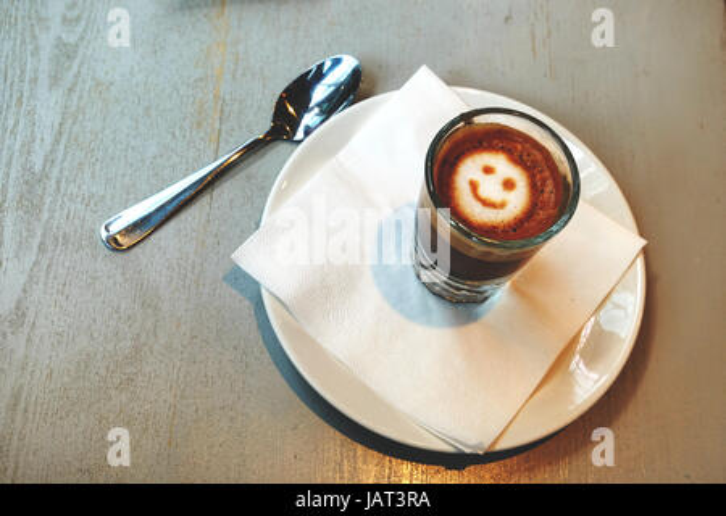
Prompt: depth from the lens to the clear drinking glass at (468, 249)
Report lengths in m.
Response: 0.243m.

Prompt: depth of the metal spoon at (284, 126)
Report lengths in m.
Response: 0.321m.

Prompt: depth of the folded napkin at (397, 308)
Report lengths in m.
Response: 0.272m.

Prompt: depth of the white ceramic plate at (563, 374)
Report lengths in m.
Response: 0.265m.

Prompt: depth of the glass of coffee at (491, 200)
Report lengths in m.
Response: 0.250m.

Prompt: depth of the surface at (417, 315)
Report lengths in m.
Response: 0.272m.

